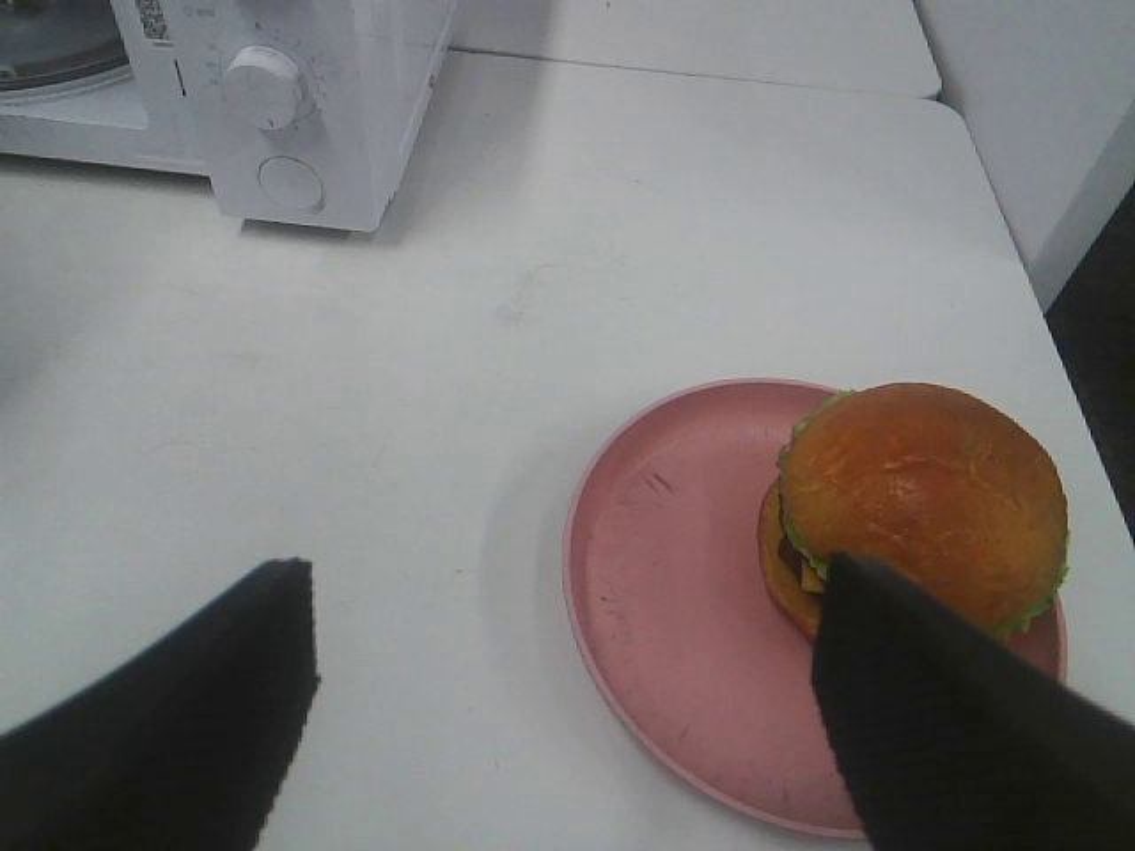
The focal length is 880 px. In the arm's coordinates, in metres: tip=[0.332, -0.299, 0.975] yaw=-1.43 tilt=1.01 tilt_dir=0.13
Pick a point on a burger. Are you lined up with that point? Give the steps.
Burger: pixel (923, 504)
Where the gripper would land if it went straight down: below the image
Error right in the image ≈ 0.136 m
Error up in the image ≈ 0.113 m
Image right, in the arm's axes = (cos(yaw), sin(yaw)) = (cos(-1.43), sin(-1.43)) = (0.140, -0.990)
Image up, in the arm's axes = (-sin(yaw), cos(yaw)) = (0.990, 0.140)
Move = error right × image right + error up × image up = 0.136 × (0.140, -0.990) + 0.113 × (0.990, 0.140) = (0.131, -0.119) m
New position = tip + move = (0.332, -0.299) + (0.131, -0.119) = (0.463, -0.418) m
Length of the move = √(0.131² + (-0.119)²) = 0.177 m
Lined up (within 0.02 m)? 0.177 ≥ 0.02, so no
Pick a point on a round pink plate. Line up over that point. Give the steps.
Round pink plate: pixel (674, 601)
Where the gripper would land if it went straight down: below the image
Error right in the image ≈ 0.057 m
Error up in the image ≈ 0.113 m
Image right, in the arm's axes = (cos(yaw), sin(yaw)) = (cos(-1.43), sin(-1.43)) = (0.140, -0.990)
Image up, in the arm's axes = (-sin(yaw), cos(yaw)) = (0.990, 0.140)
Move = error right × image right + error up × image up = 0.057 × (0.140, -0.990) + 0.113 × (0.990, 0.140) = (0.120, -0.041) m
New position = tip + move = (0.332, -0.299) + (0.120, -0.041) = (0.452, -0.340) m
Length of the move = √(0.120² + (-0.041)²) = 0.127 m
Lined up before moving (within 0.02 m)? 0.127 ≥ 0.02, so no
